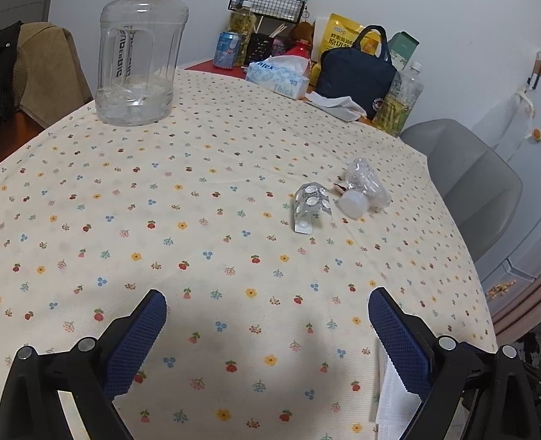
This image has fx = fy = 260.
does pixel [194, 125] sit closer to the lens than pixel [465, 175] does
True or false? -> true
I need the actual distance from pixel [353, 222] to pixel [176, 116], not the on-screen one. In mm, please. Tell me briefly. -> Around 286 millimeters, point to point.
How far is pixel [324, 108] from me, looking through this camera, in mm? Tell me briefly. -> I'd say 581 millimeters.
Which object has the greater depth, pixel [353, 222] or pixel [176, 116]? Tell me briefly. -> The more distant is pixel [176, 116].
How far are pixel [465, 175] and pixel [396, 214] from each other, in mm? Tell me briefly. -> About 557 millimeters.
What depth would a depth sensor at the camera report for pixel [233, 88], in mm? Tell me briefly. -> 503 millimeters.
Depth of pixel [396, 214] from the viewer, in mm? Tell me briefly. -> 326 millimeters from the camera.
